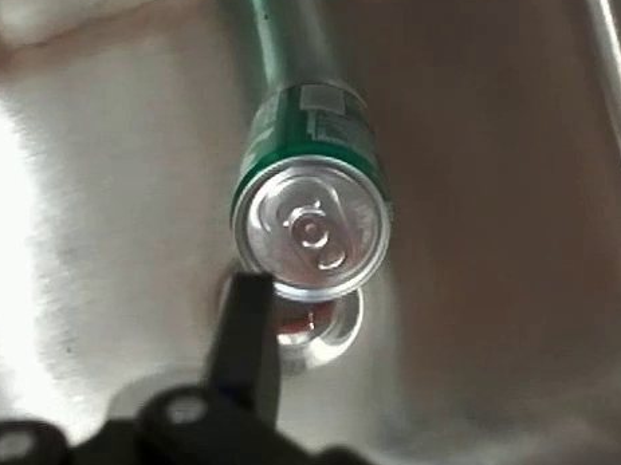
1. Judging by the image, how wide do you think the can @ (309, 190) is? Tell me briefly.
Something like 5.2cm.
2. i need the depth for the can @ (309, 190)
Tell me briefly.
Approximately 33.0cm.
